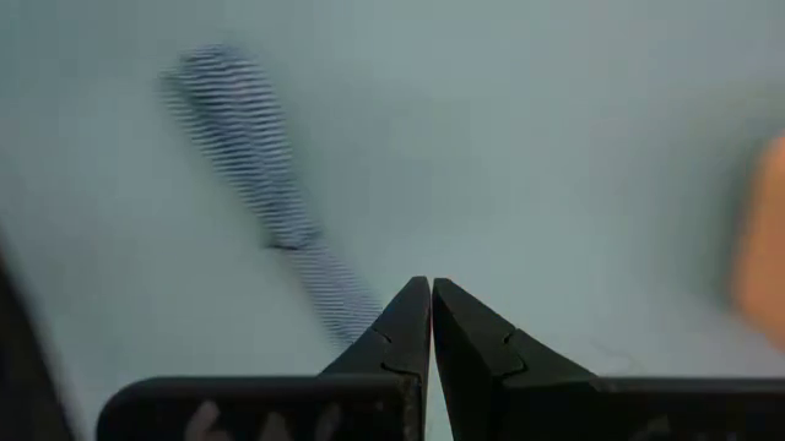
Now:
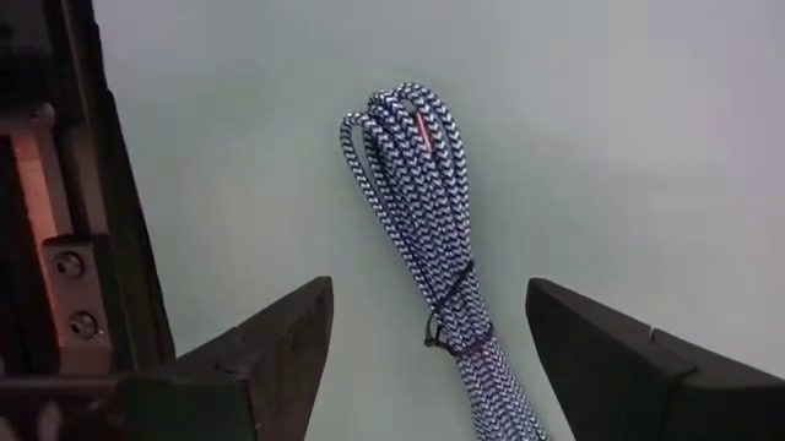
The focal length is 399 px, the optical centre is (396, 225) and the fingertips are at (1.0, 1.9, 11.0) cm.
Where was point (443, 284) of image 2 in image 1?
[272, 202]
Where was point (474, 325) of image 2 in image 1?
[305, 230]
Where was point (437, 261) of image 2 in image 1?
[264, 185]
